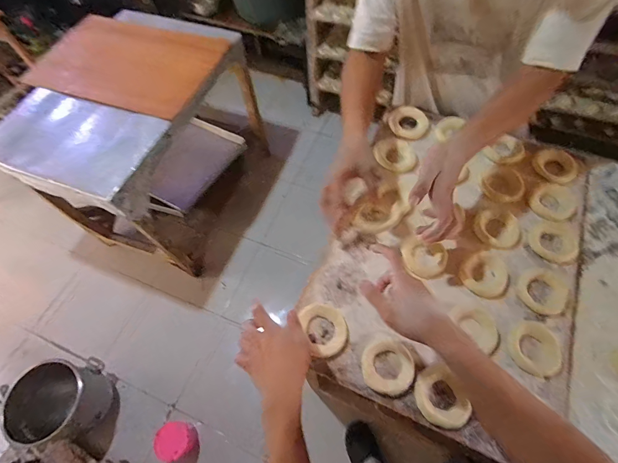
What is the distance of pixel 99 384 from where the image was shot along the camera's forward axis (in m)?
1.362

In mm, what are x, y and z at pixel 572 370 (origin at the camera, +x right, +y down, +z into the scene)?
(411, 216, 516)

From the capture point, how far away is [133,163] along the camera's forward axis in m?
1.028

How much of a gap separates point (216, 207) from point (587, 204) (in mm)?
1449

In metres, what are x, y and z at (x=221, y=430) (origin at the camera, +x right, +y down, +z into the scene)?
(-0.367, 0.830, 1.384)

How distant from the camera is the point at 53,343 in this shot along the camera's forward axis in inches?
62.98

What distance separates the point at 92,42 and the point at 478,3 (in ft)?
4.850

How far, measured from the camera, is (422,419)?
491mm

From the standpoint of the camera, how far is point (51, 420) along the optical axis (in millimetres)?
1244

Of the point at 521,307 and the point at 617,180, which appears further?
the point at 617,180

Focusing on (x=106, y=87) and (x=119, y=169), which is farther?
(x=106, y=87)

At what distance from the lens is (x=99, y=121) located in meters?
1.165

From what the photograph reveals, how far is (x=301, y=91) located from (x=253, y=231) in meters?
1.071

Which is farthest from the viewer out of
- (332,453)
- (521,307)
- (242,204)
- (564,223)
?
(242,204)

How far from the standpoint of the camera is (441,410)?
49.2 cm

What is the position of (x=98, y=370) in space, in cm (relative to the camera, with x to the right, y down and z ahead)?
(-87.2, 57.8, 137.3)

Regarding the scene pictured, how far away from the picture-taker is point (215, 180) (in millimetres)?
1701

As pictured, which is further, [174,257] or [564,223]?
[174,257]

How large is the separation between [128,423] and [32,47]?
2.172 meters

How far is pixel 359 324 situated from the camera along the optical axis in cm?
56.3

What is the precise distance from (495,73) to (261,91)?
178.2 cm

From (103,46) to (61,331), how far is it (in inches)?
53.98

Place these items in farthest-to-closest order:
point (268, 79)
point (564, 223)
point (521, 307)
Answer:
point (268, 79) → point (564, 223) → point (521, 307)
